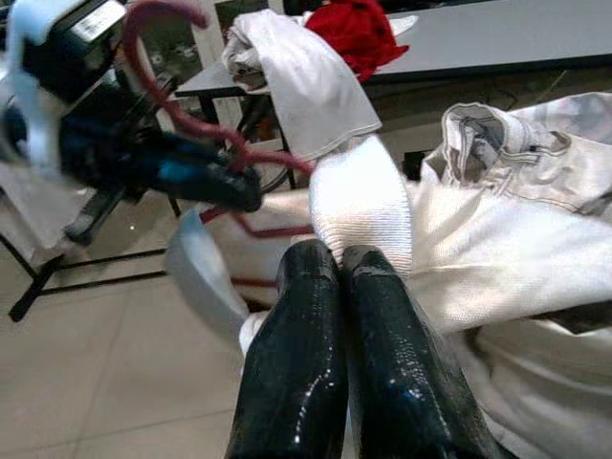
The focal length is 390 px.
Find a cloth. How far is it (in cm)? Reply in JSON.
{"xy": [323, 109], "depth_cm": 87.8}
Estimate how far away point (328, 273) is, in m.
0.077
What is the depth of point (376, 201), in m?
0.109
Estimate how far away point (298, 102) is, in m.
0.875
